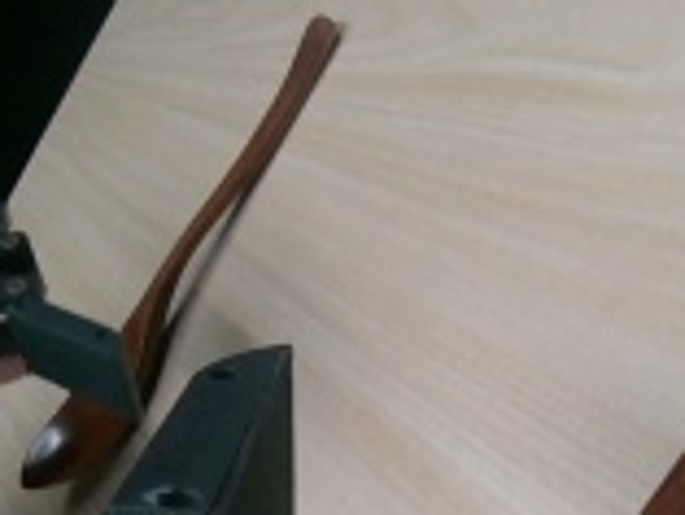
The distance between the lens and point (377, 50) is 0.30 m.
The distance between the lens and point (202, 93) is 0.40 m.
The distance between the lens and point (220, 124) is 0.37 m.
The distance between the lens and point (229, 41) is 0.41 m.
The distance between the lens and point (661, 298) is 0.17 m.
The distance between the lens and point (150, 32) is 0.51 m.
